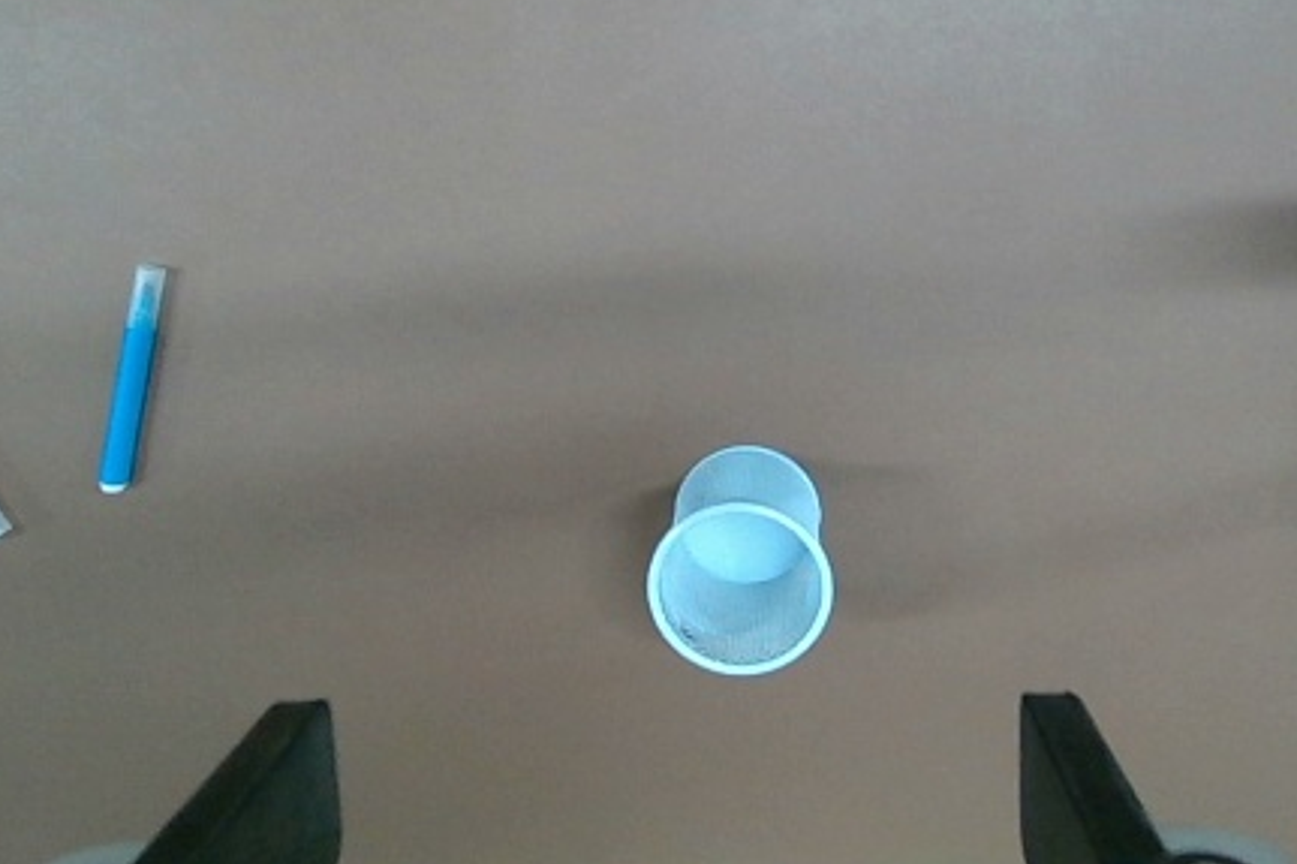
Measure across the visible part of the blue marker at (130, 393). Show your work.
True span ≈ 13.1 cm
Edges: (114, 490), (153, 265)
Span in the image = √((153 − 114)² + (490 − 265)²) = 228 px
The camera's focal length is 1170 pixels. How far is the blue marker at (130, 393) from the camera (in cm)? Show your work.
Distance from the camera = focal length × true span / span in the image = 1170 × 13.1 / 228 = 67.2 cm
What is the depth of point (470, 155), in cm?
63.0
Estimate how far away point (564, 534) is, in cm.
66.5
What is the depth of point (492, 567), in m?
0.669
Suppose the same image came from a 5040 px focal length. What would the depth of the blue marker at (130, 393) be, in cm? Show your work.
Distance from the camera = focal length × true span / span in the image = 5040 × 13.1 / 228 = 289.6 cm
